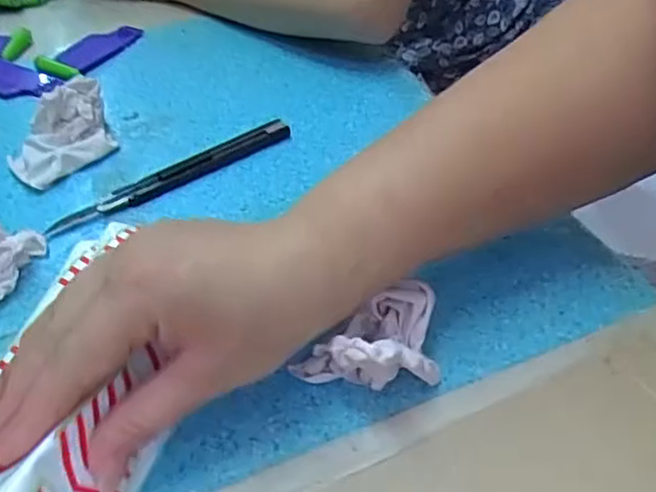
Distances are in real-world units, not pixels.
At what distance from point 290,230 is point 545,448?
13.9 centimetres

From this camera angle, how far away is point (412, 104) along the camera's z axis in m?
0.476

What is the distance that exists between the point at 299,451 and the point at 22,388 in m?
0.111

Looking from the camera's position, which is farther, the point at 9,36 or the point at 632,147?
the point at 9,36

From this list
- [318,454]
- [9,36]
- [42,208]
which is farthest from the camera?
[9,36]

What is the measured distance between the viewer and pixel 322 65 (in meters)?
0.519

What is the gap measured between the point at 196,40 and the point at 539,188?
0.371 metres

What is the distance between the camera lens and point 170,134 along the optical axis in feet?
1.504

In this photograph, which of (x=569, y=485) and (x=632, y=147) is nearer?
(x=569, y=485)

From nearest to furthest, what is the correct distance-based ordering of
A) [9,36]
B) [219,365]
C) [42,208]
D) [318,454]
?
1. [219,365]
2. [318,454]
3. [42,208]
4. [9,36]

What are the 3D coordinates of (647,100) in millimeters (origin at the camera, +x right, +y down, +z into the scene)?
(151, -69, 312)

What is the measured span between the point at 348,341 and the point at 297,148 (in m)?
0.201

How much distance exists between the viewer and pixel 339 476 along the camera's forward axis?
0.267 metres

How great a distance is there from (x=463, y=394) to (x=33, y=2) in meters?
0.560

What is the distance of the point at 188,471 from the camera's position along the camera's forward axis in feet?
0.894

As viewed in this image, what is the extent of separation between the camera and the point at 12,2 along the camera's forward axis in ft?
2.022

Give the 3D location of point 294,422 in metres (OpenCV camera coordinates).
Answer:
(-0.014, 0.077, 0.288)

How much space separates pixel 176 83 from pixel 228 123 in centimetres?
7.3

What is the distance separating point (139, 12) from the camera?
0.613 m

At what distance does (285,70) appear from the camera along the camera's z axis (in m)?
0.513

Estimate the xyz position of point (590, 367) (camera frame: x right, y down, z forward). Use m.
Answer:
(0.119, 0.055, 0.300)

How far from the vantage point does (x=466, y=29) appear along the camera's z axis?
2.216 ft

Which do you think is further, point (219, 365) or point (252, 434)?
point (252, 434)
